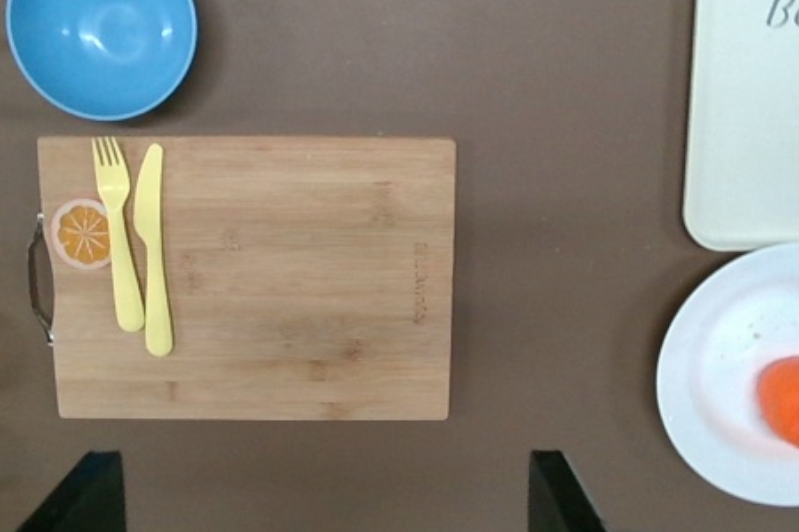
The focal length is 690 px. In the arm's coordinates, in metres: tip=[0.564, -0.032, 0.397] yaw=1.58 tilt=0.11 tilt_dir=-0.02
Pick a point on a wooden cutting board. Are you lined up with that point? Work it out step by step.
Wooden cutting board: at (308, 243)
Where the gripper would land: (359, 186)
Gap right in the image ≈ -0.042 m
Gap up in the image ≈ -0.046 m
Image right, in the arm's axes = (cos(yaw), sin(yaw)) = (cos(1.58), sin(1.58)) = (-0.009, 1.000)
Image up, in the arm's axes = (-sin(yaw), cos(yaw)) = (-1.000, -0.009)
Move = gap right × image right + gap up × image up = -0.042 × (-0.009, 1.000) + (-0.046) × (-1.000, -0.009) = (0.046, -0.042) m
Target = tip + move = (0.564, -0.032) + (0.046, -0.042) = (0.610, -0.074) m
Distance to move = √(0.046² + (-0.042)²) = 0.062 m
Lined up (within 0.02 m)? 0.062 ≥ 0.02, so no
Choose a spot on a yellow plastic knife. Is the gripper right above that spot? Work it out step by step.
Yellow plastic knife: at (146, 197)
Where the gripper would land: (359, 186)
Gap right in the image ≈ -0.169 m
Gap up in the image ≈ -0.005 m
Image right, in the arm's axes = (cos(yaw), sin(yaw)) = (cos(1.58), sin(1.58)) = (-0.009, 1.000)
Image up, in the arm's axes = (-sin(yaw), cos(yaw)) = (-1.000, -0.009)
Move = gap right × image right + gap up × image up = -0.169 × (-0.009, 1.000) + (-0.005) × (-1.000, -0.009) = (0.007, -0.169) m
Target = tip + move = (0.564, -0.032) + (0.007, -0.169) = (0.571, -0.201) m
Distance to move = √(0.007² + (-0.169)²) = 0.169 m
Lined up (within 0.02 m)? 0.169 ≥ 0.02, so no
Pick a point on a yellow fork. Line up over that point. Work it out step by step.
Yellow fork: at (110, 171)
Where the gripper would land: (359, 186)
Gap right in the image ≈ -0.195 m
Gap up in the image ≈ 0.017 m
Image right, in the arm's axes = (cos(yaw), sin(yaw)) = (cos(1.58), sin(1.58)) = (-0.009, 1.000)
Image up, in the arm's axes = (-sin(yaw), cos(yaw)) = (-1.000, -0.009)
Move = gap right × image right + gap up × image up = -0.195 × (-0.009, 1.000) + 0.017 × (-1.000, -0.009) = (-0.015, -0.195) m
Target = tip + move = (0.564, -0.032) + (-0.015, -0.195) = (0.549, -0.227) m
Distance to move = √((-0.015)² + (-0.195)²) = 0.196 m
Lined up before moving (within 0.02 m)? 0.196 ≥ 0.02, so no
